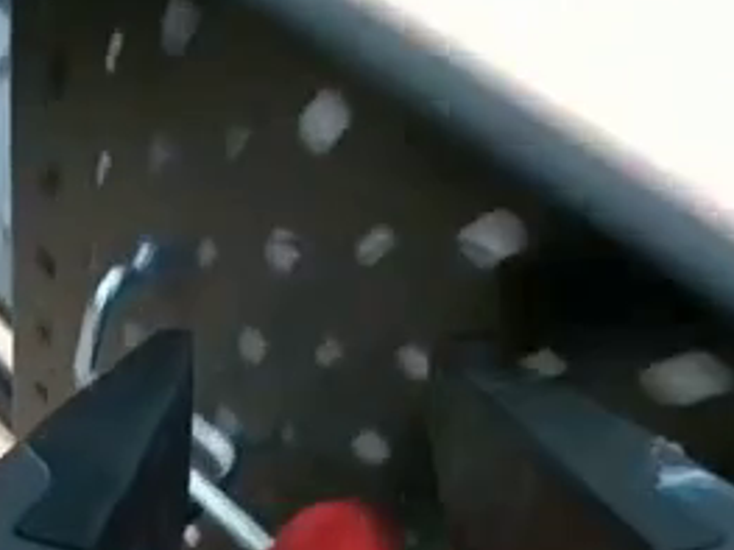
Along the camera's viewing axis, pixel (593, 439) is 81 mm out.
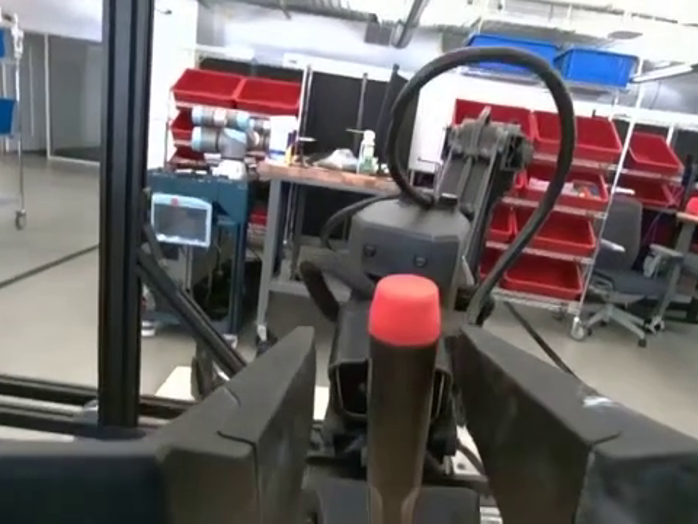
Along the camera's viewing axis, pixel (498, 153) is 424 mm out.
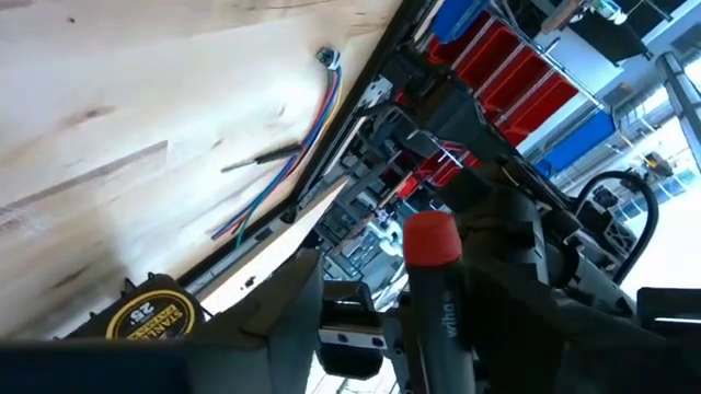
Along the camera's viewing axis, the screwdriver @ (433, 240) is 85 mm out.
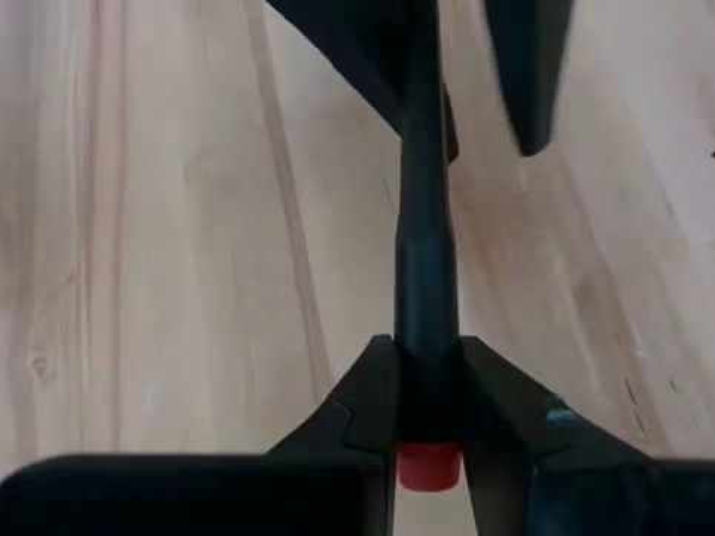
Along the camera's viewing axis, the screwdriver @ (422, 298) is 99 mm out.
